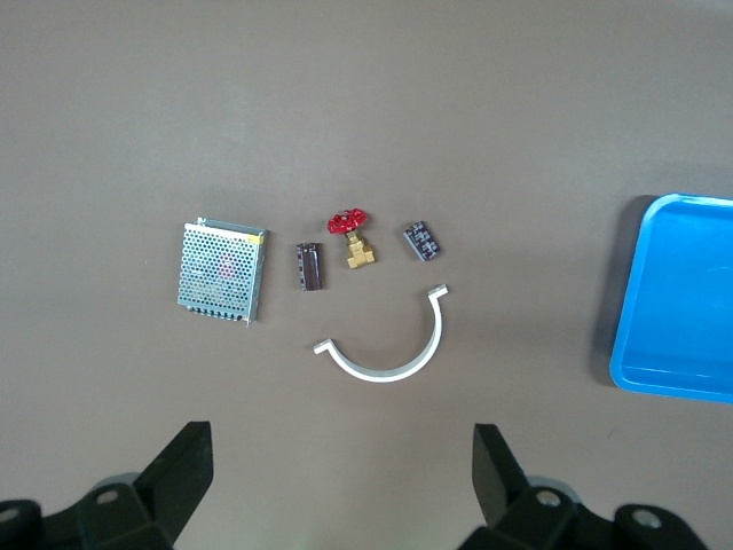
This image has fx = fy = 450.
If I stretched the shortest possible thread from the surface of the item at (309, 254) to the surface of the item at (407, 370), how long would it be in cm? 7 centimeters
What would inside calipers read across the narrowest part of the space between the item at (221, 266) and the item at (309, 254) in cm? 4 centimeters
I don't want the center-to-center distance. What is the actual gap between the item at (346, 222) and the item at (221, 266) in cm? 8 centimeters
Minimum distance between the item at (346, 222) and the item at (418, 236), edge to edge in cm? 4 centimeters
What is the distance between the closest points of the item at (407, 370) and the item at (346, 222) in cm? 8 centimeters
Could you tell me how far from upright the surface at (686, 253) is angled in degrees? 89°
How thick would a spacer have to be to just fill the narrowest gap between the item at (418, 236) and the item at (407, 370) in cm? 4 centimeters
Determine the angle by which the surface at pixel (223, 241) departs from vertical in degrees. 84°
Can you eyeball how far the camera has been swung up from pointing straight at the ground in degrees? 10°
